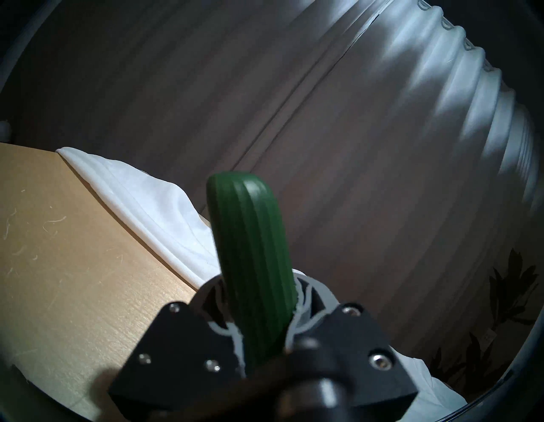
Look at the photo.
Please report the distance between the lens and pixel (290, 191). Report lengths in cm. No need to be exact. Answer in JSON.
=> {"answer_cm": 107}
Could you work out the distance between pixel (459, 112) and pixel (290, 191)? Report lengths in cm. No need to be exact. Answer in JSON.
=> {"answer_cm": 122}
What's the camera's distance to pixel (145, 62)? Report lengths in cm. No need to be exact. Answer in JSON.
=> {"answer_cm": 100}
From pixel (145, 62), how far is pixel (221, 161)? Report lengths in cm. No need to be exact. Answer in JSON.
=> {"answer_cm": 75}
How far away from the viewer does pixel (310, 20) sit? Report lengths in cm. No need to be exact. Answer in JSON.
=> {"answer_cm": 101}
